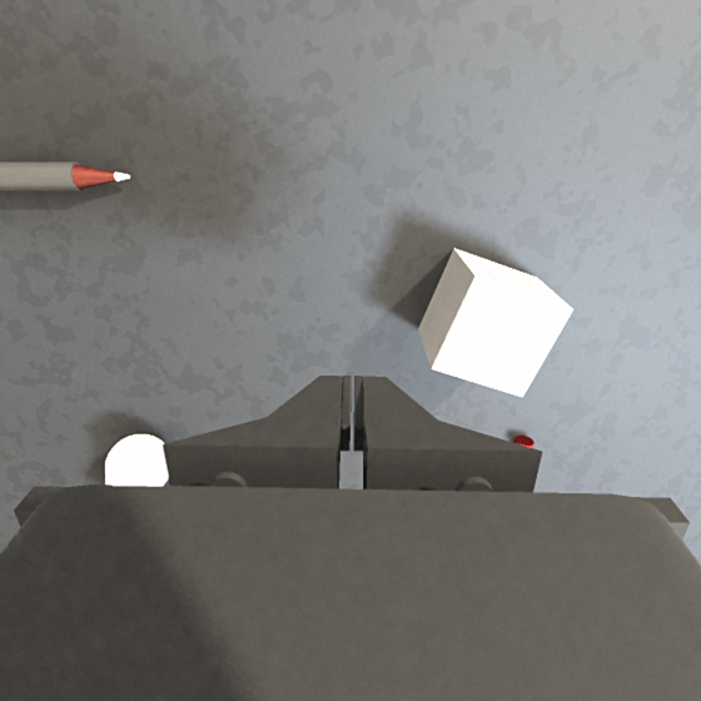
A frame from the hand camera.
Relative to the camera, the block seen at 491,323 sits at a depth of 14.2 centimetres.
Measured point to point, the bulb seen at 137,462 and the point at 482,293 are 13.1 centimetres apart.
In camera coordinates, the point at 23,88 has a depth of 14.2 centimetres.
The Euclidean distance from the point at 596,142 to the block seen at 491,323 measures 6.5 centimetres.
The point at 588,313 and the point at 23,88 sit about 19.0 centimetres from each other.
